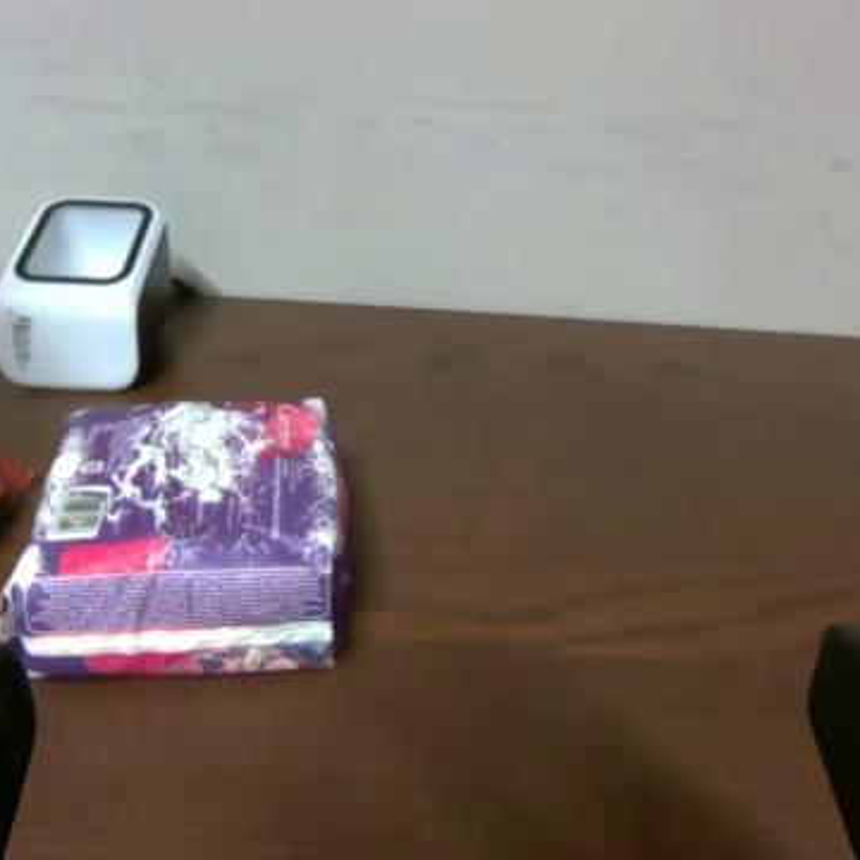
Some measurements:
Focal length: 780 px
Question: distance camera the white barcode scanner
Answer: 454 mm

Question: Measure the width of the purple snack pack from the image.
Answer: 111 mm

